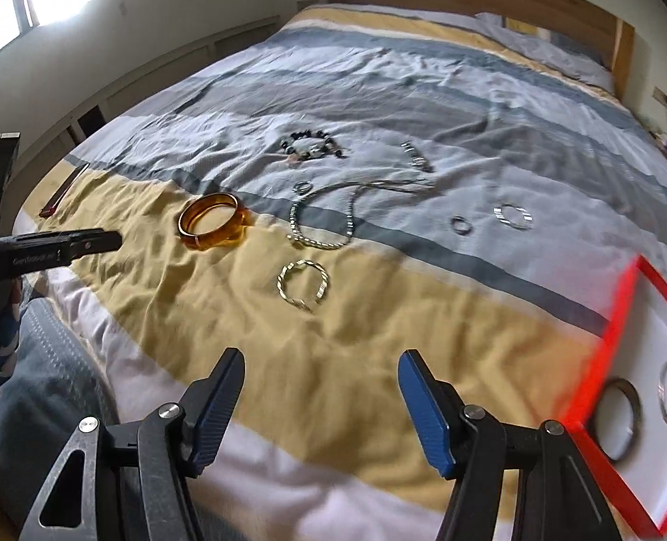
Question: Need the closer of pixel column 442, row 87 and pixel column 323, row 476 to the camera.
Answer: Pixel column 323, row 476

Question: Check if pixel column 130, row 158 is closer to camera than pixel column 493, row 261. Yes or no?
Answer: No

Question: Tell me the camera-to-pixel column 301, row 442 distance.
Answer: 0.154 m

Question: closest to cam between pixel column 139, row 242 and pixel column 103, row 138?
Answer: Pixel column 139, row 242

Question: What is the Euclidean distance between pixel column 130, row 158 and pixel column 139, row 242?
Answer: 0.264 m

